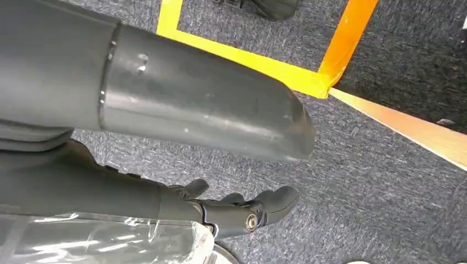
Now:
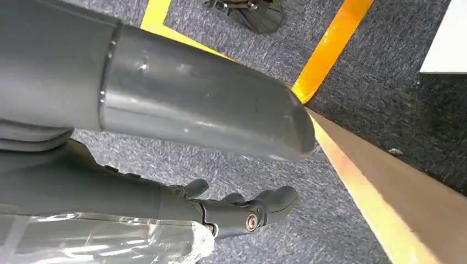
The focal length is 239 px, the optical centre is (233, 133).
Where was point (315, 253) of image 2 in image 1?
[367, 243]
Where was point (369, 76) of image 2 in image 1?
[403, 44]
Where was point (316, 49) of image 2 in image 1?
[338, 27]
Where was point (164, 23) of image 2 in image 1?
[178, 28]
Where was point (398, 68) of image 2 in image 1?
[436, 29]
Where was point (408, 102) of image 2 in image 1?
[454, 64]
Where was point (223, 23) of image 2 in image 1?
[237, 17]
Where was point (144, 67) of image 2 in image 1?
moved
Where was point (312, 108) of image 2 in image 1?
[343, 88]
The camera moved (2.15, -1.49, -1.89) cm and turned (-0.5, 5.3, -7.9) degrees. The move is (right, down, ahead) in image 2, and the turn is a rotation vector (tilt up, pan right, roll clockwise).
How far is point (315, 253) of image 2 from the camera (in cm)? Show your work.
Match in image 1: (367, 243)
Lens distortion: small
Without the rotation = (367, 243) rotated by (0.5, -5.3, 7.9) degrees = (324, 251)
Parallax in x = 324 - 315 = 9 px, too small to triangulate
Depth: about 75.0 cm
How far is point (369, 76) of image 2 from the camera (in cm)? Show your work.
Match in image 1: (403, 44)
Lens distortion: small
Without the rotation = (403, 44) rotated by (0.5, -5.3, 7.9) degrees = (382, 68)
Parallax in x = 382 - 369 = 13 px
Pixels from centre = 382 - 233 = 149 px
Depth = (focal length * move right - pixels from centre * move ahead) / parallax = (239 * 2.15 - 149 * (-1.89)) / 13 = (513.85 - (-281.61)) / 13 = 795.46 / 13 = 61.2 cm
